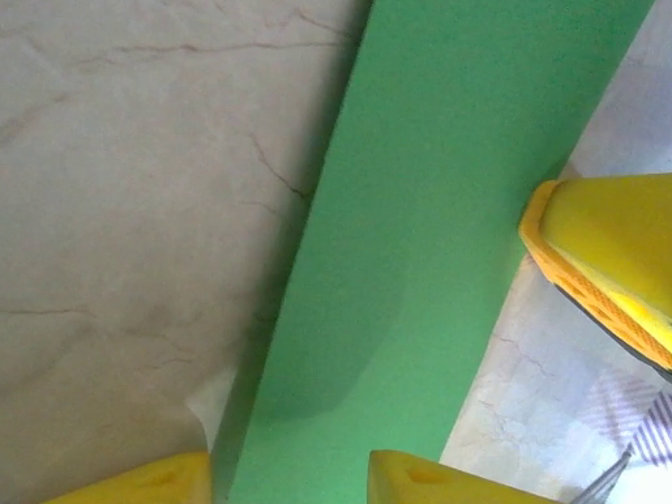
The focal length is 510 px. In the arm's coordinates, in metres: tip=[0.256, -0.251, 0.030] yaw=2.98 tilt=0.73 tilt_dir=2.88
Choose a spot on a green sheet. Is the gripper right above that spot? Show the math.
Green sheet: pixel (484, 67)
Going straight down, the gripper lands at: (251, 443)
Error right in the image ≈ 0.057 m
Error up in the image ≈ 0.064 m
Image right, in the arm's axes = (cos(yaw), sin(yaw)) = (cos(2.98), sin(2.98)) = (-0.987, 0.161)
Image up, in the arm's axes = (-sin(yaw), cos(yaw)) = (-0.161, -0.987)
Move = error right × image right + error up × image up = 0.057 × (-0.987, 0.161) + 0.064 × (-0.161, -0.987) = (-0.067, -0.054) m
Goal = tip + move = (0.256, -0.251) + (-0.067, -0.054) = (0.189, -0.305) m
Length of the move = √((-0.067)² + (-0.054)²) = 0.086 m
Lined up (within 0.02 m)? 0.086 ≥ 0.02, so no
